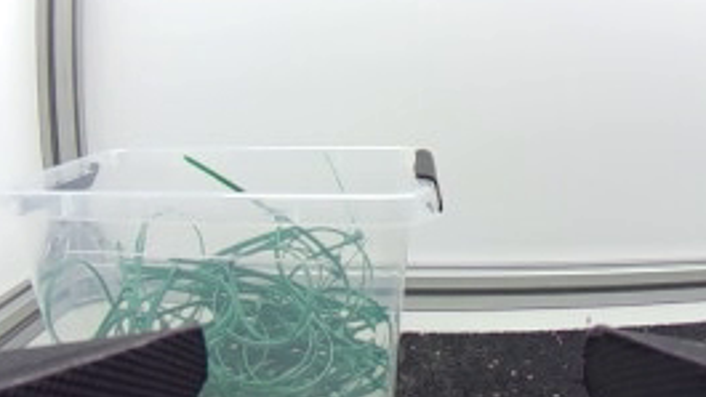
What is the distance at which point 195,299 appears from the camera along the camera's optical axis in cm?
34.9

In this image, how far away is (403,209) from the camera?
0.308 m

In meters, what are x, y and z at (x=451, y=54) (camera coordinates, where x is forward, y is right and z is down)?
(0.588, 0.098, -0.144)

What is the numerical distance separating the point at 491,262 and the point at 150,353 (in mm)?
571

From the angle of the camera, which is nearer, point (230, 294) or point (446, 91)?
point (230, 294)

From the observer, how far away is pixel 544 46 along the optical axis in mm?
578

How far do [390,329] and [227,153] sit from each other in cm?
22.3

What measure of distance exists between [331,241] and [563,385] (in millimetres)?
223

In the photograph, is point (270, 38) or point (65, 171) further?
point (270, 38)

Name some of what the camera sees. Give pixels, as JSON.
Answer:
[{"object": "bin", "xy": [363, 185]}]

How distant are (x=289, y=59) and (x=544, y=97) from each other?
264 millimetres

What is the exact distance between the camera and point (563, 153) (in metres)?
0.601

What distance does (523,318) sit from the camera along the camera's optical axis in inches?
22.39

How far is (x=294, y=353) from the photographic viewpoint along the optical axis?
13.78 inches

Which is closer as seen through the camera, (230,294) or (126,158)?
(230,294)

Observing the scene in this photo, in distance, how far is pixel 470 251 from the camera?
0.633m

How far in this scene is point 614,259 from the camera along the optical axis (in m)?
0.612

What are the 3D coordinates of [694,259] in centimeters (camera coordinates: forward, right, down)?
(59.9, 38.0, 7.1)
